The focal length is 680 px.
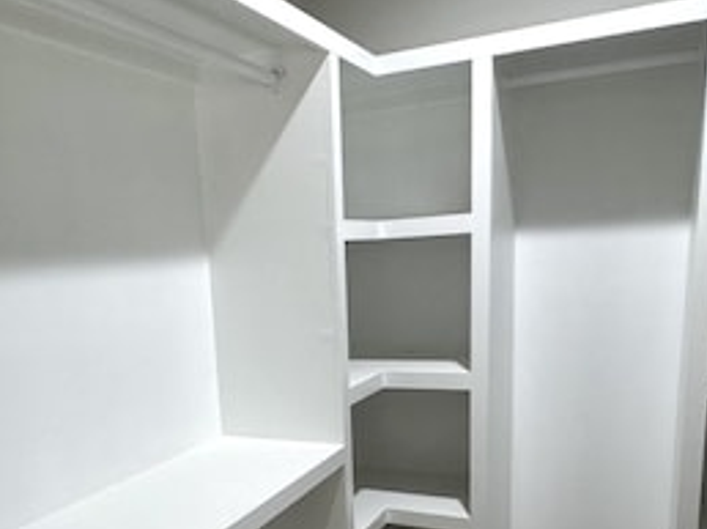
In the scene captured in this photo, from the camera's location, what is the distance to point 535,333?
206 centimetres

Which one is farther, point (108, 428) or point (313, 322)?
point (313, 322)

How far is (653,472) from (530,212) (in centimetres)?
82

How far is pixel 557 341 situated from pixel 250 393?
933mm

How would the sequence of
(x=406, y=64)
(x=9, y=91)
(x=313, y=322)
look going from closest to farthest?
(x=9, y=91), (x=313, y=322), (x=406, y=64)

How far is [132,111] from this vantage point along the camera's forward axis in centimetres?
144

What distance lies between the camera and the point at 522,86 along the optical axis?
2046mm

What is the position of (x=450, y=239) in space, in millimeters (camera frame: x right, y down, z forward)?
(272, -44, 2104)

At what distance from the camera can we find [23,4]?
1104 mm

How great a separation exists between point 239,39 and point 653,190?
1146 millimetres

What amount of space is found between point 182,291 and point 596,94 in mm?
1212

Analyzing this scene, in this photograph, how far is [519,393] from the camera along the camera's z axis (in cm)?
207

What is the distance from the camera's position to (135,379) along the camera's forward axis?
138 cm

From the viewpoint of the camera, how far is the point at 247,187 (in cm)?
162

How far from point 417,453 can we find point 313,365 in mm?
762

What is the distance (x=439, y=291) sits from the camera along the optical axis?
2113 mm

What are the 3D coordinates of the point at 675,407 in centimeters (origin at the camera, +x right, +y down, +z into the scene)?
(87, 41, 192)

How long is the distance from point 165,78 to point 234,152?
0.68ft

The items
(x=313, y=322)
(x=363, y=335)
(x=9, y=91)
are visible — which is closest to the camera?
(x=9, y=91)

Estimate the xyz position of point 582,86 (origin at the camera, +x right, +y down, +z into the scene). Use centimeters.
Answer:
(58, -43, 201)

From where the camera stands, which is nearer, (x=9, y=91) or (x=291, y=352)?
(x=9, y=91)

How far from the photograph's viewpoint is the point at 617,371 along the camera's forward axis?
6.48ft

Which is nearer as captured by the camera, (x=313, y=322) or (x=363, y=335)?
(x=313, y=322)
